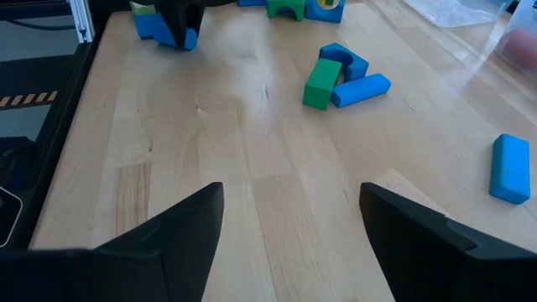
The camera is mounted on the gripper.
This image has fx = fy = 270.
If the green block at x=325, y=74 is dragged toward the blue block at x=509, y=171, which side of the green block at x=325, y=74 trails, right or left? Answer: Left
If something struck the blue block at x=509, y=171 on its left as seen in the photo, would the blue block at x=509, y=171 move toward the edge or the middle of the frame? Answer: The edge
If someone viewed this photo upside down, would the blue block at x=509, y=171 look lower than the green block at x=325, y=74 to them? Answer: No
